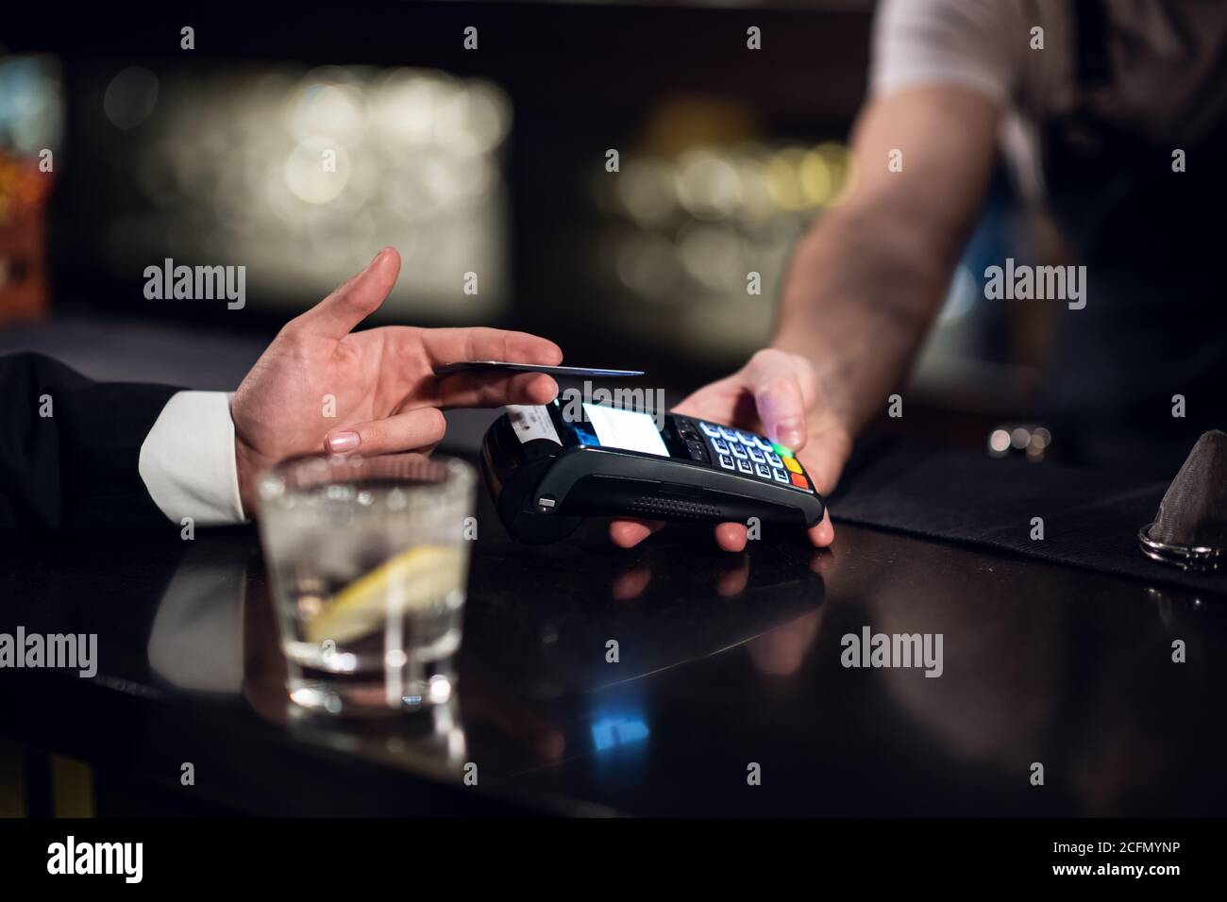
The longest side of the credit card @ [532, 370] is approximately 90 millimeters.
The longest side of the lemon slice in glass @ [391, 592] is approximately 62 millimeters.
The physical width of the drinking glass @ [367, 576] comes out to 90 millimeters.
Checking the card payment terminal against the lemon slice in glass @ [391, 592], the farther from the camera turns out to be the card payment terminal.
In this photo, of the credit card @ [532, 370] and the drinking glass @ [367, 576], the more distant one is the credit card.
